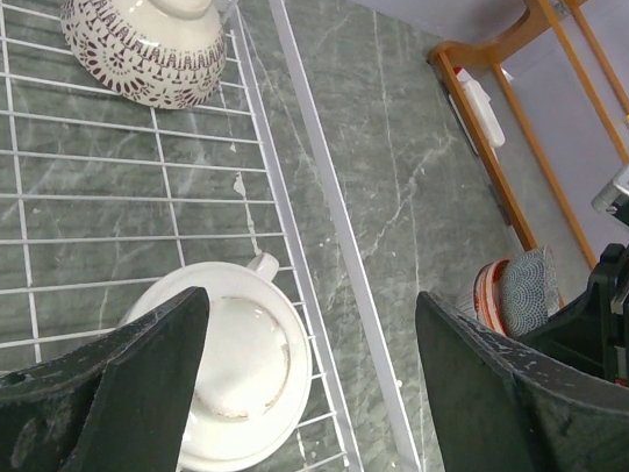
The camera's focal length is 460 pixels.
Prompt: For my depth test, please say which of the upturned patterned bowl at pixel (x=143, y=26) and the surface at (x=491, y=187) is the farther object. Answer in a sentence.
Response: Of the upturned patterned bowl at pixel (x=143, y=26) and the surface at (x=491, y=187), the camera is farther from the surface at (x=491, y=187).

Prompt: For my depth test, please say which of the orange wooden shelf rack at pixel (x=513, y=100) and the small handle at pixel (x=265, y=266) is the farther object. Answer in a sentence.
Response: Of the orange wooden shelf rack at pixel (x=513, y=100) and the small handle at pixel (x=265, y=266), the camera is farther from the orange wooden shelf rack.

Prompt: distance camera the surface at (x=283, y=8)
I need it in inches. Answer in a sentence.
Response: The depth of the surface at (x=283, y=8) is 13.3 inches.

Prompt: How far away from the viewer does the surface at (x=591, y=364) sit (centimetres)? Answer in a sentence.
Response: In this image, the depth of the surface at (x=591, y=364) is roughly 34.0 centimetres.

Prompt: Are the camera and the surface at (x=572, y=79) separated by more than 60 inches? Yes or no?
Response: No.

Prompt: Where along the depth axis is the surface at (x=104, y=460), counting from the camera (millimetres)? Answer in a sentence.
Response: From the viewpoint of this photo, the surface at (x=104, y=460) is 79 millimetres away.

